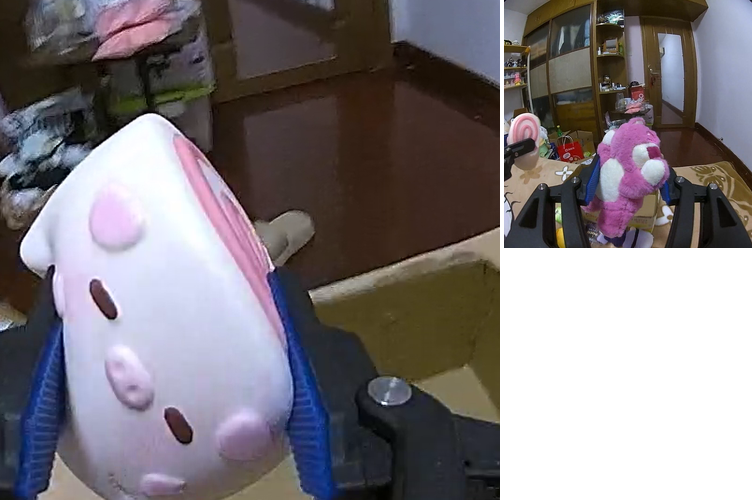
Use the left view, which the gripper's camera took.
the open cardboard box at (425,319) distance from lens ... 39 cm
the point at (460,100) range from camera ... 190 cm
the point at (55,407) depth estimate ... 9 cm
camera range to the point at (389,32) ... 210 cm
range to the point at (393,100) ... 195 cm
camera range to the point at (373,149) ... 170 cm
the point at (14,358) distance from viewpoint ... 9 cm
